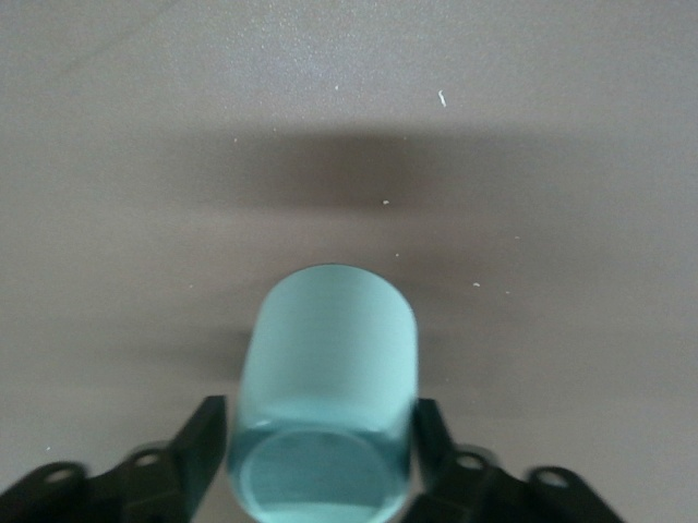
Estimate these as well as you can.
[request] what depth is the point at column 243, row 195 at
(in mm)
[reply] 175
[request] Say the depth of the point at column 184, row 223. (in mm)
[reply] 180
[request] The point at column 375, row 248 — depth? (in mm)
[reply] 182
